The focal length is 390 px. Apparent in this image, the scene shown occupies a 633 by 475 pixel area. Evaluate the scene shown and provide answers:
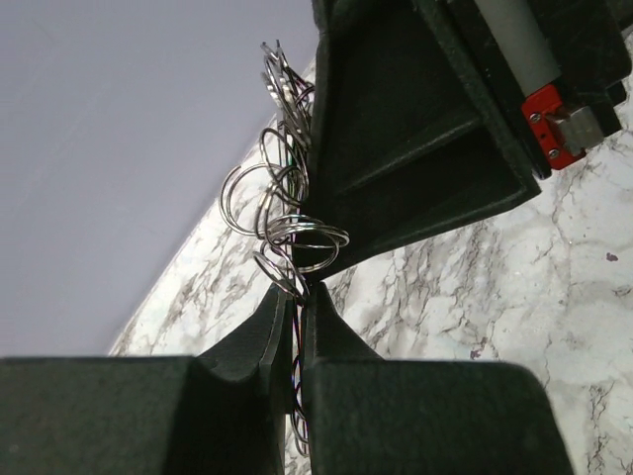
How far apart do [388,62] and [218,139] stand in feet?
2.051

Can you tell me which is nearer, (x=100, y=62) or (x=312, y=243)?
(x=312, y=243)

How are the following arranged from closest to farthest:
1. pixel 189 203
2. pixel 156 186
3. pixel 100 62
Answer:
pixel 100 62, pixel 156 186, pixel 189 203

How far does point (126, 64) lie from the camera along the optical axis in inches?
20.98

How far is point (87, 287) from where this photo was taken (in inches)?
23.19

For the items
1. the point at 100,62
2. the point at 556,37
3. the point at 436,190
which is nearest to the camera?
the point at 556,37

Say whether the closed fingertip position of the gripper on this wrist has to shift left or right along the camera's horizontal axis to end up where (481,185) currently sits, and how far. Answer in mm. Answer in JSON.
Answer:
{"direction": "right", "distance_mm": 50}

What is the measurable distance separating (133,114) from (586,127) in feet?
1.974

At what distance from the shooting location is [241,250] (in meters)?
0.593

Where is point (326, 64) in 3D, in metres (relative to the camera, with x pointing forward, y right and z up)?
(0.094, 0.002, 0.043)

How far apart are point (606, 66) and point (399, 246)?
0.065m

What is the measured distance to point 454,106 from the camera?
96 millimetres

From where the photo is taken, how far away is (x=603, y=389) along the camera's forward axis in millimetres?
309

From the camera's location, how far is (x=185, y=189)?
0.659 m

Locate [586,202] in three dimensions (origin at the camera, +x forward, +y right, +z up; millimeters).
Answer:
(383, 266, 40)

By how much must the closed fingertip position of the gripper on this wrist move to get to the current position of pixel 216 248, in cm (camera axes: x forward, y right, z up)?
(47.5, -16.0, 0.8)

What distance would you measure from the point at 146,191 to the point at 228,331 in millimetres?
264

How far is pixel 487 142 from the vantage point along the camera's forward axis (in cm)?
10.1

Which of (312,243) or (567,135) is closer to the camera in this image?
(567,135)

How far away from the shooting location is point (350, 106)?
0.104m

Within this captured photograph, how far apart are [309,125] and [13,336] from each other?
61.7 centimetres

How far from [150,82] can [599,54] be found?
0.608m

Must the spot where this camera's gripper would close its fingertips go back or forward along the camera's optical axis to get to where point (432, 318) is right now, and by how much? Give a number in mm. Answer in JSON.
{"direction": "forward", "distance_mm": 254}

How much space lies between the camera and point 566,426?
0.310 meters

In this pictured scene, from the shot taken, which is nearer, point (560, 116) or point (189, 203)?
point (560, 116)

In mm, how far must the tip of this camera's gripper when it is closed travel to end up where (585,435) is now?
295

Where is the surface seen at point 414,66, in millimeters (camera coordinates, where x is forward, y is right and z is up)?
(94, 23, 43)
